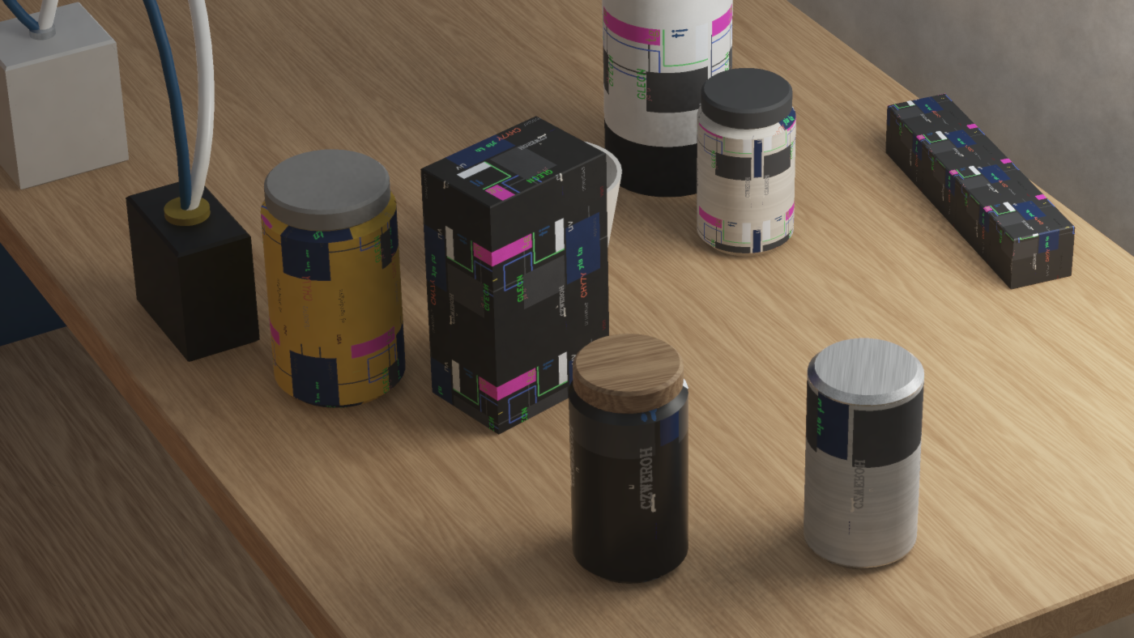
Prompt: Pick the nearer of the can at [863, 452] and the jar at [745, 162].
Response: can

Prompt: need distance point [587, 321] to the jar at [745, 162]
I need it in m. Digits only.
Response: 0.18

Prompt: Is the distance from the camera to point [114, 629] smaller than the distance from the camera to point [587, 321]? Yes or no?
Response: No

Prompt: What depth does the camera see the box at [980, 191] at? I need it in m. Digits only.
Response: 2.17

